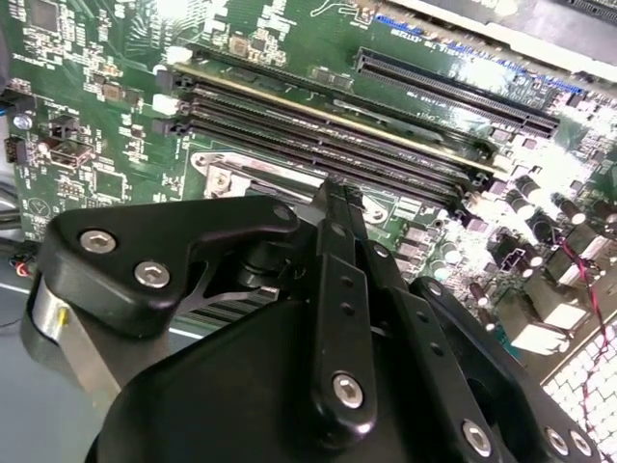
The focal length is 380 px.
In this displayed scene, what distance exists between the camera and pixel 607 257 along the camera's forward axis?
185mm

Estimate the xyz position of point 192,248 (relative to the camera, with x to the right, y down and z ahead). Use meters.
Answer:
(-0.025, 0.004, 0.084)

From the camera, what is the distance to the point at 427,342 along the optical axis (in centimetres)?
8.3

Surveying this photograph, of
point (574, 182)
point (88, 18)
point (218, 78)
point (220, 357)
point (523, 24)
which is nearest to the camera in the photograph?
point (220, 357)

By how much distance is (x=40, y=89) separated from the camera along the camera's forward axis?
17.6 cm

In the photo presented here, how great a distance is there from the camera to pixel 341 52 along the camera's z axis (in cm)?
15.9

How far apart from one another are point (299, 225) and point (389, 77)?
0.078 m

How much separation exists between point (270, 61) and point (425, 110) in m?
0.071

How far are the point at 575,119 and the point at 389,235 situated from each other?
9.9 cm

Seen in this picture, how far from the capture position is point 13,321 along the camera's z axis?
0.217 m

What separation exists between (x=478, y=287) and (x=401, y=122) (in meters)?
0.112

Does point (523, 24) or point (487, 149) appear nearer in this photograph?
point (523, 24)

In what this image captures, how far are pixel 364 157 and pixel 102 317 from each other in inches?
5.40

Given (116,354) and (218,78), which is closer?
(116,354)

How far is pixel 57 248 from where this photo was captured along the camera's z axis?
68 millimetres

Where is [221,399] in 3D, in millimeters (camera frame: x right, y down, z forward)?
(-13, 27, 60)

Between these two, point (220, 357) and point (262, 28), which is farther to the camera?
point (262, 28)

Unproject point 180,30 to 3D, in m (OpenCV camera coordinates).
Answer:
(-0.053, -0.083, 0.159)

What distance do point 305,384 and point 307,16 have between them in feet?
0.467

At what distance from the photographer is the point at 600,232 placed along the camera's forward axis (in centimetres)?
18.3

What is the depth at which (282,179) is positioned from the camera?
0.621ft

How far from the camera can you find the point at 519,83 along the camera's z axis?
0.526ft

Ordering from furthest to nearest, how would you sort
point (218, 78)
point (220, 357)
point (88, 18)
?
point (88, 18)
point (218, 78)
point (220, 357)
